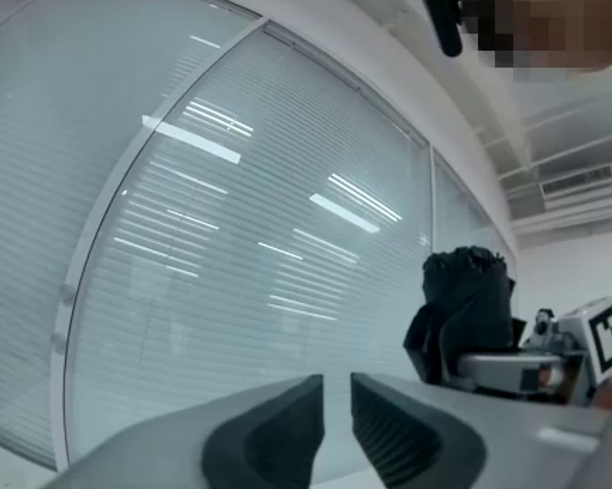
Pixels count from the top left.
[request] Is the point at (346, 79) farther from the camera than the point at (463, 164), or is it the other way around? Tell me briefly.
[reply] The point at (463, 164), I'd say.
[request] The point at (239, 282): less than 100 cm from camera?
[reply] yes
[request] What distance is there between the point at (239, 282) and the point at (346, 79)? Report lengths in centimetres. Tell me briefly.
[reply] Close to 110.7 cm.
[request] what is the distance from camera to the point at (506, 196) minus the distance to the point at (168, 103)
Report lengths in centimetres. Tell me briefly.
[reply] Estimated 184.8 cm.
[request] Distance of the point at (506, 141) from the lens? Report lengths in centimetres. Answer in a sentence.
[reply] The depth is 190.9 cm.
[request] If I'm looking through this camera, how far away is the point at (336, 347)? Report lengths in centimetres. Tell me briefly.
[reply] Depth: 60.3 cm.
